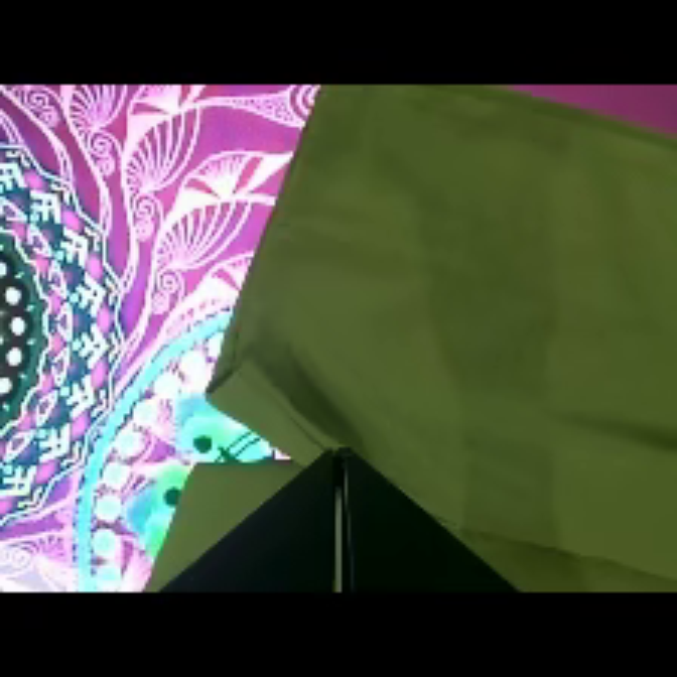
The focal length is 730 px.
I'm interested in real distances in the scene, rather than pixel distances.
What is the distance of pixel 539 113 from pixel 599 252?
0.089 m

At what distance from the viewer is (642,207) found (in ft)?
1.360

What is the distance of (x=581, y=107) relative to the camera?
0.426 meters

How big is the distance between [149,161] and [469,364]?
23.3 centimetres

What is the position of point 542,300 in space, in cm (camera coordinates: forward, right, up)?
(41.7, 13.0, 2.9)

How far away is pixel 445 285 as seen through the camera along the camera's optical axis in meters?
0.424

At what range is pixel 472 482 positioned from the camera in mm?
413

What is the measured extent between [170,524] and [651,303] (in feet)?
0.983

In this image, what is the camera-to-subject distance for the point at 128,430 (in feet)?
1.447

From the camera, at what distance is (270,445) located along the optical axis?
42.9cm

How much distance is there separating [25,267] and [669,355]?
1.273ft

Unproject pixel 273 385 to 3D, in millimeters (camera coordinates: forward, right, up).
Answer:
(431, -25, -21)

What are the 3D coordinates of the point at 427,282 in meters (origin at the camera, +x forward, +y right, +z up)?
(0.425, 0.065, 0.040)

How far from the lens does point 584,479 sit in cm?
40.3

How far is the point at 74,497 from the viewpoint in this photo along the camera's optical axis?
0.442 m

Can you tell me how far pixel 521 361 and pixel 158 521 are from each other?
23.3cm

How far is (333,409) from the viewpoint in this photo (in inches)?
16.75

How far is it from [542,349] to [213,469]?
0.667 feet
